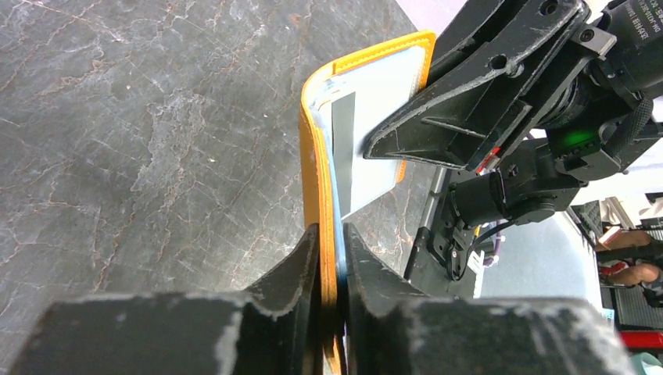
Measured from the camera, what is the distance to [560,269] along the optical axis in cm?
66.7

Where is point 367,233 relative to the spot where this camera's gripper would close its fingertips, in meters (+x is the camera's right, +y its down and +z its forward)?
(0.033, 0.027, 0.199)

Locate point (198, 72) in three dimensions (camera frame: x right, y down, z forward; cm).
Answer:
(-11.5, -9.7, 27.9)

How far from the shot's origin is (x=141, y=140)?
0.233 m

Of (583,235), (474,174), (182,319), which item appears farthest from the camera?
(583,235)

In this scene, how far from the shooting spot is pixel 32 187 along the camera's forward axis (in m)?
0.188

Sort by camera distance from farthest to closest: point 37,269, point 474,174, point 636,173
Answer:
point 474,174 → point 636,173 → point 37,269

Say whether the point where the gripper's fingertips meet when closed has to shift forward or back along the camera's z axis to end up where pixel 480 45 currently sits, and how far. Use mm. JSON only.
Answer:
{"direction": "forward", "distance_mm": 31}

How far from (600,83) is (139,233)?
322 mm

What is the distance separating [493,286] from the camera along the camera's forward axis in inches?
18.91

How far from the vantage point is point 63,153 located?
7.93 inches

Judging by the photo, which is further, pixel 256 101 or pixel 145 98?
pixel 256 101

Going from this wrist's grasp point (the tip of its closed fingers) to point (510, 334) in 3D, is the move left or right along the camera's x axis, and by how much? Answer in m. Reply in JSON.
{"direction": "right", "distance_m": 0.018}

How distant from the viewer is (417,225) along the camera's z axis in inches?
16.09

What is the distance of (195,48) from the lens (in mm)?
284

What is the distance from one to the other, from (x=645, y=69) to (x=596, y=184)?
174mm

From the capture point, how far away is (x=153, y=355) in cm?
3.0

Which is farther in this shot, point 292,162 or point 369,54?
point 292,162

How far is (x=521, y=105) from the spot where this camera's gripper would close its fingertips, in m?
0.126

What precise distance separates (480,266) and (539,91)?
337 millimetres

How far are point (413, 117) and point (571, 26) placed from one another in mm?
87

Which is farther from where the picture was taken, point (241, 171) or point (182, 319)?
point (241, 171)

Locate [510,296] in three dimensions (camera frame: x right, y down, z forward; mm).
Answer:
(261, 162, 504)

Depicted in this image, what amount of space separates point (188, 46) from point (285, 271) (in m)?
0.260

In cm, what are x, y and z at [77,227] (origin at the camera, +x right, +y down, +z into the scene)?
(-15.2, 2.3, 19.5)

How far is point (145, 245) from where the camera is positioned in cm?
21.5

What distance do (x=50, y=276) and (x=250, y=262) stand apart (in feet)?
0.387
